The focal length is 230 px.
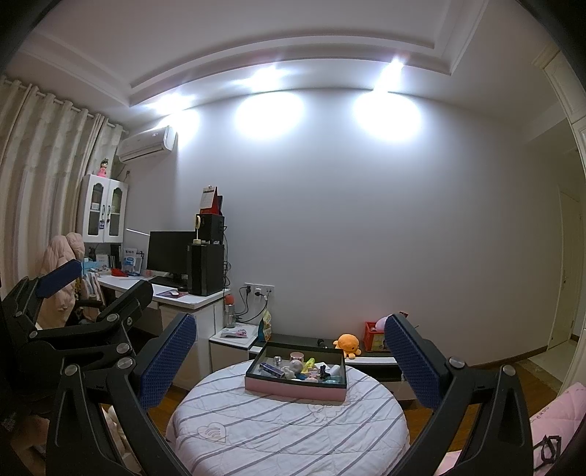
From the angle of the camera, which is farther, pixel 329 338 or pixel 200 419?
pixel 329 338

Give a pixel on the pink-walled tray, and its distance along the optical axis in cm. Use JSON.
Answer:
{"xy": [296, 388], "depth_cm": 51.5}

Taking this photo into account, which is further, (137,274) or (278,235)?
(137,274)

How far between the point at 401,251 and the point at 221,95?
215.9cm

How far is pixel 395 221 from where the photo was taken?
155.5cm

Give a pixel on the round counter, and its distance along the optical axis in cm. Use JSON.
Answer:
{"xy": [289, 428], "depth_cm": 38.9}

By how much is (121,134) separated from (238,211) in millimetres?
2052

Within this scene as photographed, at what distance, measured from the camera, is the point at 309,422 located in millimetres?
410

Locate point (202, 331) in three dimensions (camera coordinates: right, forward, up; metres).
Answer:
(-0.565, 1.347, -0.532)

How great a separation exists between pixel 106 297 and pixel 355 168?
238.6cm

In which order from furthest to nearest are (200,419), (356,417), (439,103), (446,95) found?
(439,103), (446,95), (356,417), (200,419)

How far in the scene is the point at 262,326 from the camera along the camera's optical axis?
5.055 ft

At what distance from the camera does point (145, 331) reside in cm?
205.2

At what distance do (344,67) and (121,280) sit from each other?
8.643ft

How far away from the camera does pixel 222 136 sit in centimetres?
181.8

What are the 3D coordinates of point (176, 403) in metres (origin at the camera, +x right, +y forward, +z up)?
(-0.758, 1.126, -1.034)

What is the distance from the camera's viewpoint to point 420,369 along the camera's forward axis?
0.081 m

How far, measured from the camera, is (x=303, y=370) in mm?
646

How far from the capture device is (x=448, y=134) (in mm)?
1437
